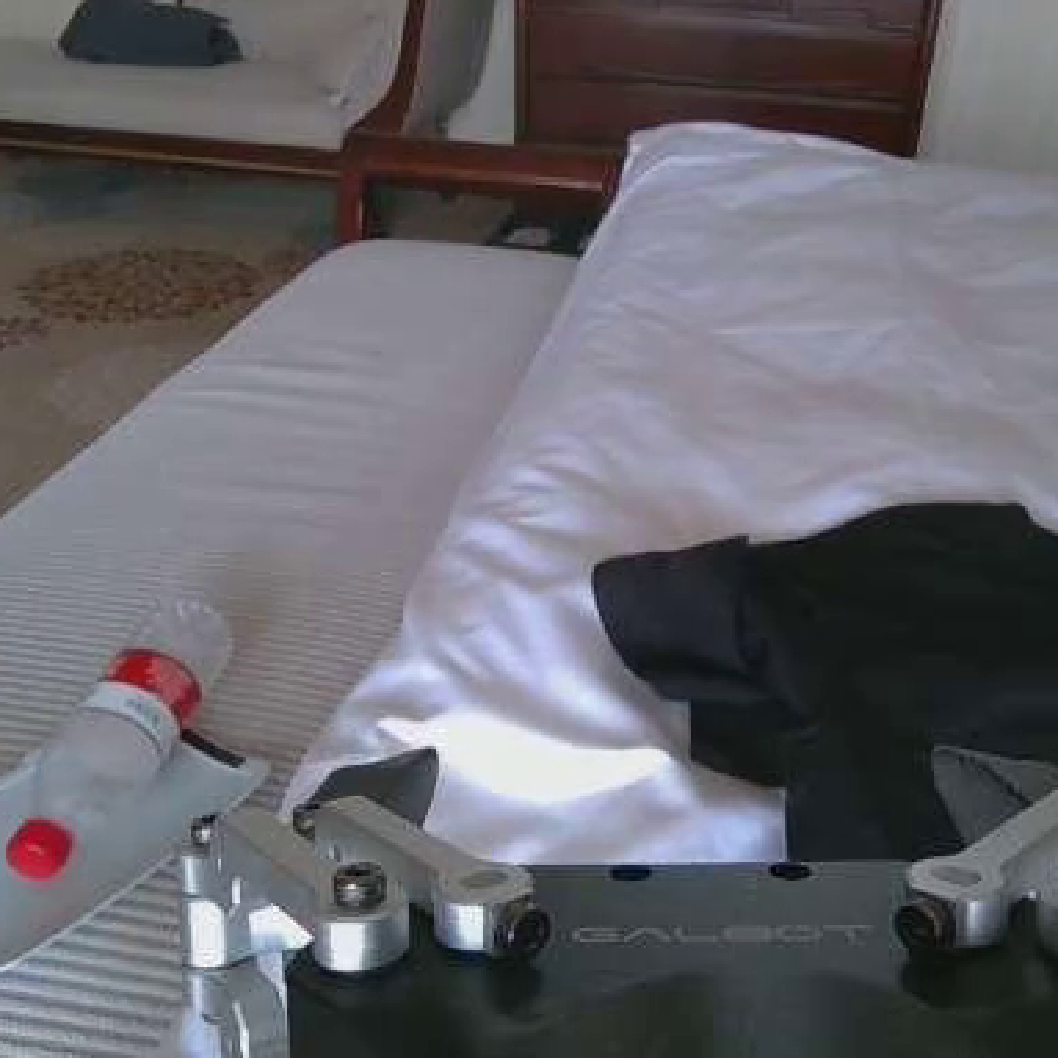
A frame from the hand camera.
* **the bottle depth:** 66.2 centimeters
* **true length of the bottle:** 21.0 centimeters
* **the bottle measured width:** 6.2 centimeters
